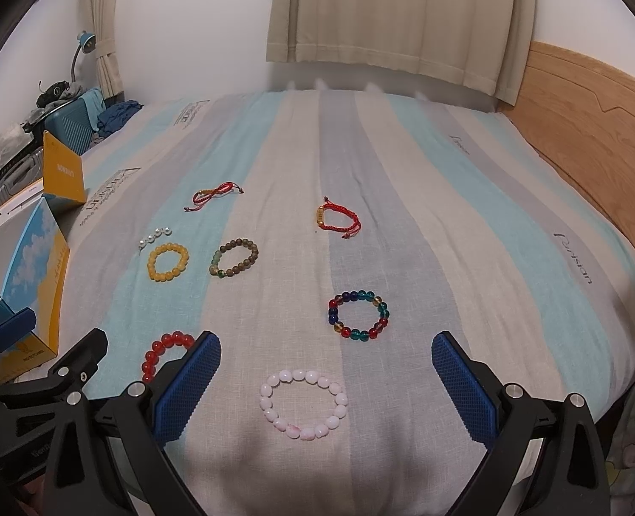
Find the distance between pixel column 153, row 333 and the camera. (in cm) about 23.8 centimeters
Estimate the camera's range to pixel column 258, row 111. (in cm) about 82.5 centimeters
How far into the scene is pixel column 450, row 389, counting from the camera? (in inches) about 3.4 inches
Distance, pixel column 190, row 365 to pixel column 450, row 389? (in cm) about 10.1 centimeters
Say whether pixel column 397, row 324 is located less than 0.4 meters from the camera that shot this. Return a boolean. true
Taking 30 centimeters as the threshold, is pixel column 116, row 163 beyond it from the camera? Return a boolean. true
